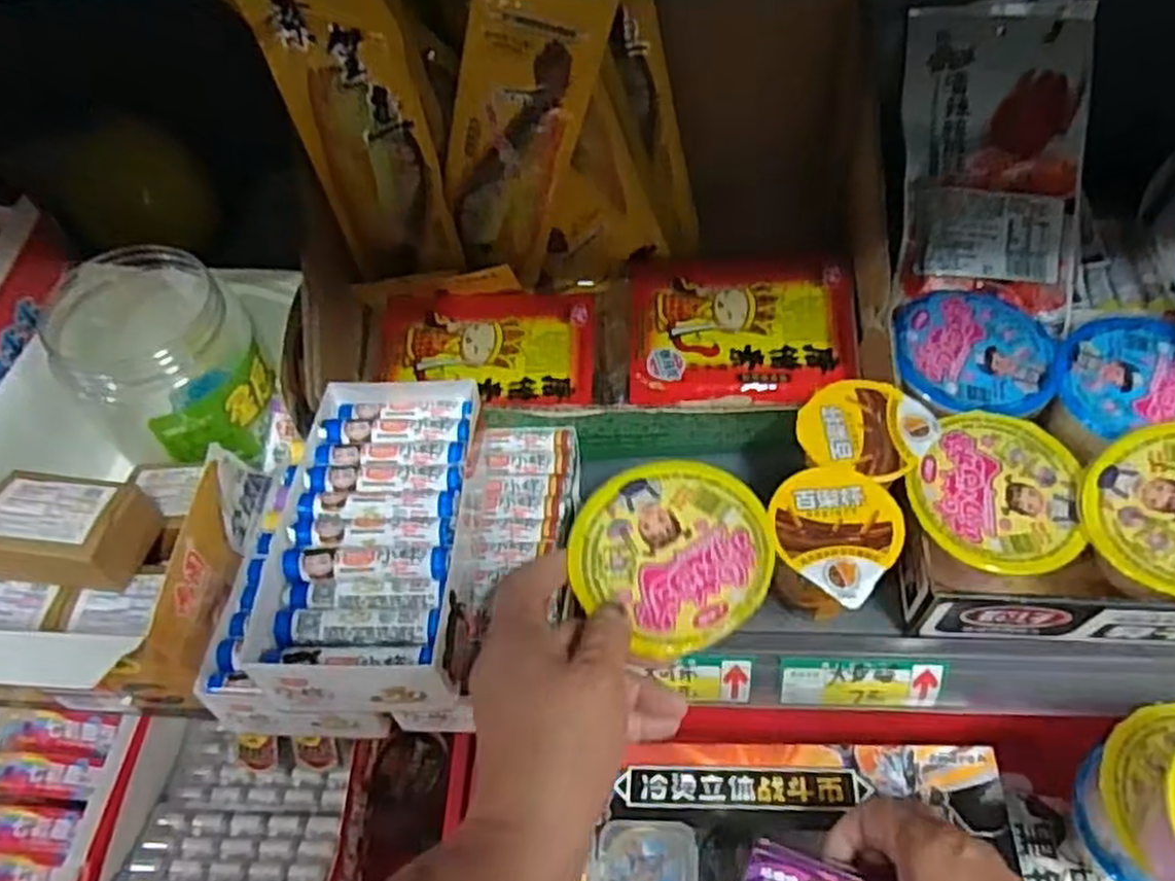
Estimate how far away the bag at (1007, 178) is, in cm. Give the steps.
Edges: (1073, 0), (1048, 324)
Real span ≈ 20.8 cm
Apparent span = sqrt((1073 - 1048)^2 + (324 - 0)^2) = 325 px
Focal length ≈ 810 px
Depth = focal length * real span / apparent span = 810 * 20.8 / 325 = 51.8 cm
